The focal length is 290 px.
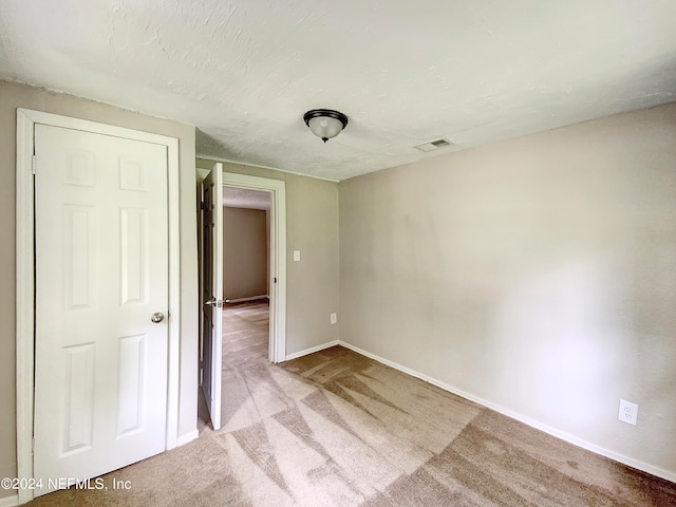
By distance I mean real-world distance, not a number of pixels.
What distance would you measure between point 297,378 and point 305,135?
2229 mm

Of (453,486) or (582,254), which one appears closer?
(453,486)

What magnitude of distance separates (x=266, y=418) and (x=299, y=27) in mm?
2416

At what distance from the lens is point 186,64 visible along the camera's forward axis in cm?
127

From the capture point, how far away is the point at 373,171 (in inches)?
126

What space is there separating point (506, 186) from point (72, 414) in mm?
3174

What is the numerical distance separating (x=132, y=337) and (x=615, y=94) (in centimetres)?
303

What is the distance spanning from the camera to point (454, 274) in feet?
8.43

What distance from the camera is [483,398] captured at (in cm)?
239

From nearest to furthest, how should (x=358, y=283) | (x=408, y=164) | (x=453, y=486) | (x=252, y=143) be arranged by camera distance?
(x=453, y=486), (x=252, y=143), (x=408, y=164), (x=358, y=283)

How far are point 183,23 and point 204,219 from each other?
154 centimetres

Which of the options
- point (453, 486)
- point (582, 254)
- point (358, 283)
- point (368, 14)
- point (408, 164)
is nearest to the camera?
point (368, 14)

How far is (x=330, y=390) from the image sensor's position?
2.59 meters

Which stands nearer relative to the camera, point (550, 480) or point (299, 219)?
point (550, 480)

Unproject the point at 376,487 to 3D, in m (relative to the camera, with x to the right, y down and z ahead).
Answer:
(0.21, 1.29, 1.57)

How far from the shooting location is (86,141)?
1.57m

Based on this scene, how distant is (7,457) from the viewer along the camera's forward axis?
1.43 m

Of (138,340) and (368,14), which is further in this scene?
(138,340)

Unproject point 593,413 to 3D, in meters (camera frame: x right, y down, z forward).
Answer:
(1.66, 1.04, 1.86)

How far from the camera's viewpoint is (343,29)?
1.05 meters

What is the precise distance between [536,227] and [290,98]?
6.23 feet

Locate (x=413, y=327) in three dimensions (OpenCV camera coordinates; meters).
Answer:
(0.77, 0.76, 2.91)

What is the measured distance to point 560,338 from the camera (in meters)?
1.99
